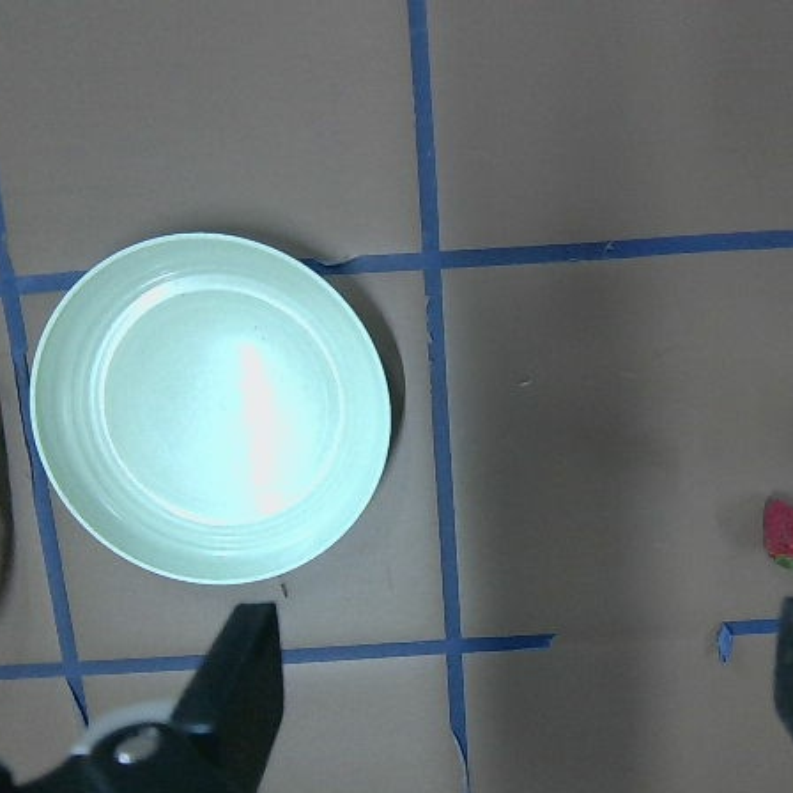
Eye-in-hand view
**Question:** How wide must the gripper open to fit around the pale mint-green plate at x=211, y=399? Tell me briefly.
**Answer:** The pale mint-green plate at x=211, y=399 has a width of 19.9 centimetres.

